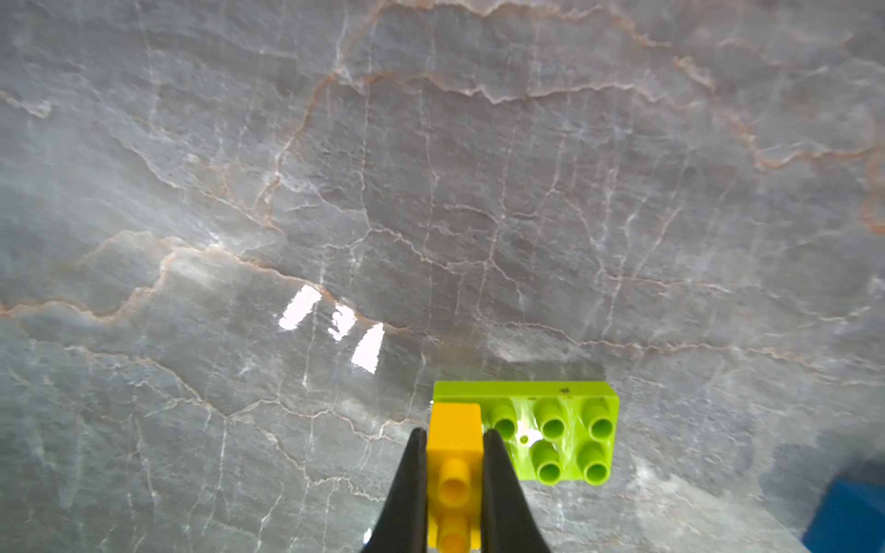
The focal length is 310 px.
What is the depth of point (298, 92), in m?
0.09
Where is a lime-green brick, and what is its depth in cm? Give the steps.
Pixel: (554, 421)
Edge pixels: (526, 381), (526, 479)
Size in the image = 479 - 381 = 98 px
Real size ~ 3.2 cm
Depth = focal length * real size / size in the image = 310 * 3.2 / 98 = 10.1 cm
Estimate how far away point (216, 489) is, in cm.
12.0
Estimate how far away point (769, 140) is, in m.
0.09
